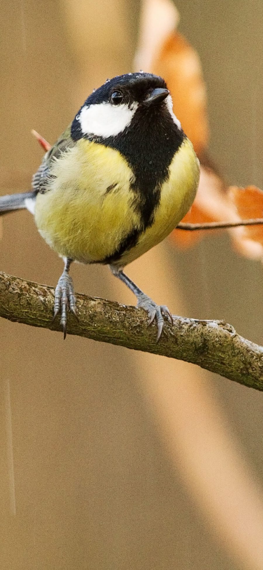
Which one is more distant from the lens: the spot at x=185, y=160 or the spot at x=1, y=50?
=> Probably the spot at x=1, y=50.
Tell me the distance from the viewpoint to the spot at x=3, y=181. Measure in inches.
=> Estimated at 13.3 in.
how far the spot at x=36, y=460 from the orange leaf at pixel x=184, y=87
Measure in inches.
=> Roughly 6.2 in.
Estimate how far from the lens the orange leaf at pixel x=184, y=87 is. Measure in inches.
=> Around 12.8 in.
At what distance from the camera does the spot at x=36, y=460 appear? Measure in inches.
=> It's 13.5 in away.
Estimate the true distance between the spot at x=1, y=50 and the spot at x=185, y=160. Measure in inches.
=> Somewhere around 3.9 in.
